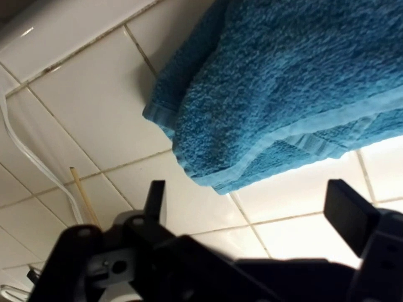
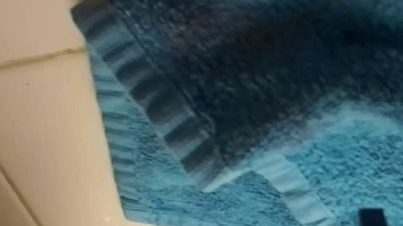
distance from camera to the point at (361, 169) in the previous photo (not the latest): 25 centimetres
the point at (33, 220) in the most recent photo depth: 32 centimetres
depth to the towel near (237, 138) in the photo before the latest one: 19 centimetres
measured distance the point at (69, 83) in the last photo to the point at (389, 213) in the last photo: 14 centimetres
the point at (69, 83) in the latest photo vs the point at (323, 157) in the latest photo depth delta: 5 centimetres
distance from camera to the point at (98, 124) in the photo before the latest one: 27 centimetres
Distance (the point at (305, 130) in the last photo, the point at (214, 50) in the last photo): 4 centimetres
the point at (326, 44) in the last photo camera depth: 19 centimetres
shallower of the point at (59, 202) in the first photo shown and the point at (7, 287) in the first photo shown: The point at (59, 202) in the first photo shown
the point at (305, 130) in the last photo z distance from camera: 19 centimetres
